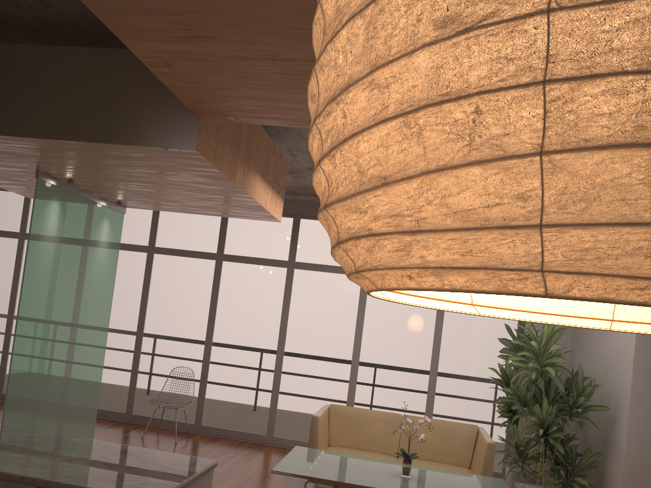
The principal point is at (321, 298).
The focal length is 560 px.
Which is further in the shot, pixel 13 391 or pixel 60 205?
pixel 60 205

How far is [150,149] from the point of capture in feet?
10.9

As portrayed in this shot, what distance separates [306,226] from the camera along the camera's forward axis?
7.61m

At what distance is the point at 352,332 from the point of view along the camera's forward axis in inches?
292

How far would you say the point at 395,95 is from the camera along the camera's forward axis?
0.86ft

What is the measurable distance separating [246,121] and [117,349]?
223 inches

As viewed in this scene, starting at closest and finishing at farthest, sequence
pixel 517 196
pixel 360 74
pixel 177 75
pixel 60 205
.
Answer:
pixel 517 196 < pixel 360 74 < pixel 177 75 < pixel 60 205

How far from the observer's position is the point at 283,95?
2.70 meters

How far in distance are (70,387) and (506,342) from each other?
4.73 m

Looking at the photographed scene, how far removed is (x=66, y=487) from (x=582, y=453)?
214 inches

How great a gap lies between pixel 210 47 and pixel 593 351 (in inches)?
211

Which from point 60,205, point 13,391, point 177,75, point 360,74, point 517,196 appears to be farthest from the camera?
point 60,205

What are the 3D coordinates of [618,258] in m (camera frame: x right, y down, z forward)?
(0.12, -0.02, 0.22)

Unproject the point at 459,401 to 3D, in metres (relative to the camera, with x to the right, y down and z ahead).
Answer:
(1.77, 1.32, 7.16)

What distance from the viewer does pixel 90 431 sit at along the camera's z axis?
541 cm

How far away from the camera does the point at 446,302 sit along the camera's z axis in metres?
0.53

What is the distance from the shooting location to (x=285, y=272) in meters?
7.62

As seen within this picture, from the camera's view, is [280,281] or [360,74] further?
[280,281]

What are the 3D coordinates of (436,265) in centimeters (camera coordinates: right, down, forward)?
(6, -2, 27)

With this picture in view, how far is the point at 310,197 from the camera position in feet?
25.0

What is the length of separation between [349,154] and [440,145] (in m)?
0.06

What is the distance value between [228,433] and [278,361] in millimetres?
1197

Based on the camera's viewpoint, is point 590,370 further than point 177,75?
Yes
